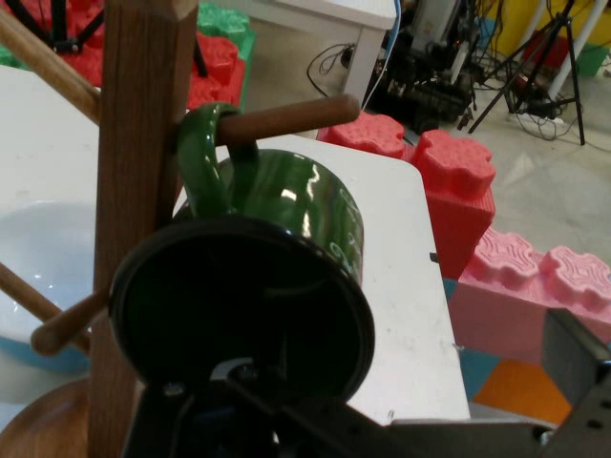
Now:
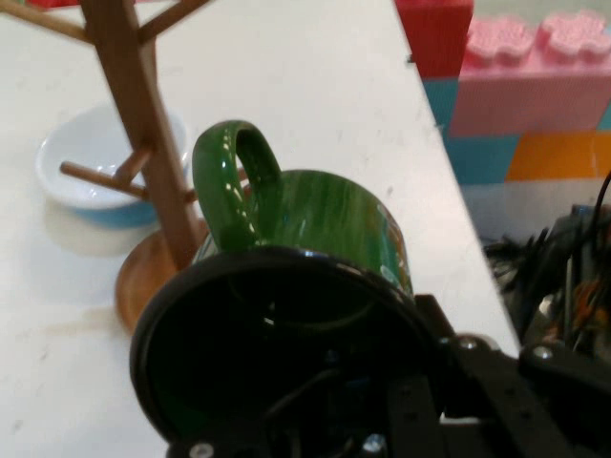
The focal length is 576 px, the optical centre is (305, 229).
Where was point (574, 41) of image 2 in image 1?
[577, 283]
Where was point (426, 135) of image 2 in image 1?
[442, 352]
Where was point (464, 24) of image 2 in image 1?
[480, 230]
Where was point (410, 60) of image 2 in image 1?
[434, 259]
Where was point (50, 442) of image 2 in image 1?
out of view
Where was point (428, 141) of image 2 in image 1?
[443, 361]
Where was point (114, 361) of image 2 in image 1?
out of view
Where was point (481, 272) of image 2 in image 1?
out of view
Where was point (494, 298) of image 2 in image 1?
out of view
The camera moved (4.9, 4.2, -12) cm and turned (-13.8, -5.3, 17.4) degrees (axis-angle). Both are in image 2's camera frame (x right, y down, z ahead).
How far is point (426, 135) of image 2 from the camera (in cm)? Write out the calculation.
In image 1: (442, 352)
Lens distortion: small
Corrected for the turn = (442, 352) rotated by (13.8, 5.3, -17.4) degrees = (507, 160)
Disparity in x = 507 − 426 = 81 px
Pixels from centre = 507 − 305 = 202 px
Depth = (focal length × move right − pixels from centre × move ahead) / disparity = (576 × 4.9 − 202 × (-12)) / 81 = (2822.4 − (-2424)) / 81 = 5246.4 / 81 = 64.8 cm
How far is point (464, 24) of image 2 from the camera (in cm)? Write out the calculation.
In image 1: (480, 230)
Lens distortion: small
Corrected for the turn = (480, 230) rotated by (13.8, 5.3, -17.4) degrees = (518, 22)
Disparity in x = 518 − 464 = 54 px
Pixels from centre = 518 − 305 = 213 px
Depth = (focal length × move right − pixels from centre × move ahead) / disparity = (576 × 4.9 − 213 × (-12)) / 54 = (2822.4 − (-2556)) / 54 = 5378.4 / 54 = 99.6 cm
